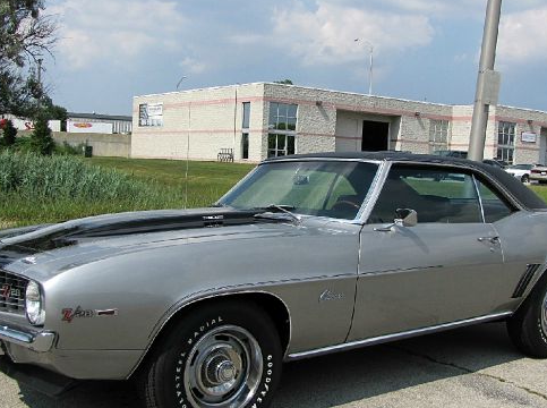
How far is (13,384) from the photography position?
176 inches

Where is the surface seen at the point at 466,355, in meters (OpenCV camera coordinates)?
(1.57, 1.24, 5.55)

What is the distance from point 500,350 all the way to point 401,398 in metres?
1.62

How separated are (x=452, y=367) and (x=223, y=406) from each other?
2220 mm

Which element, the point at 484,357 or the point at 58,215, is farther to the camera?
the point at 58,215

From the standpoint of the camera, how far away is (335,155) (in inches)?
199

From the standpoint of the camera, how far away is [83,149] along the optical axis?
2047 inches

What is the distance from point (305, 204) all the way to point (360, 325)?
0.96 meters

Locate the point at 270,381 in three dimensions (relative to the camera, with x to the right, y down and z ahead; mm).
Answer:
(-19, 990, 3814)

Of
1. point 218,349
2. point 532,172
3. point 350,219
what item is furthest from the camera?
point 532,172

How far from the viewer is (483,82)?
10.6 meters

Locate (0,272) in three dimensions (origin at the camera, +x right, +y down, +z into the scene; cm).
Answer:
(-141, 35, 357)

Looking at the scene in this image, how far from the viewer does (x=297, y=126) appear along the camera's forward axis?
51.0 meters

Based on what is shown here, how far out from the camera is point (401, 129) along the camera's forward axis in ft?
186

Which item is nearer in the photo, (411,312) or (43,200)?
(411,312)

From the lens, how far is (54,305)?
125 inches

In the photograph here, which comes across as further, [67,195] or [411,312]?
[67,195]

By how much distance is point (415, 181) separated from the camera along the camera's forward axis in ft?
16.0

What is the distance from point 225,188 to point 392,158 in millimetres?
12245

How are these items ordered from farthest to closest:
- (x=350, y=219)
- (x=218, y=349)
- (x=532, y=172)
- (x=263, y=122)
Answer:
(x=263, y=122)
(x=532, y=172)
(x=350, y=219)
(x=218, y=349)

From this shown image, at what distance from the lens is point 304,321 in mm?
3935

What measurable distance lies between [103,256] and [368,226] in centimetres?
174

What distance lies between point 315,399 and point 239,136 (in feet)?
157
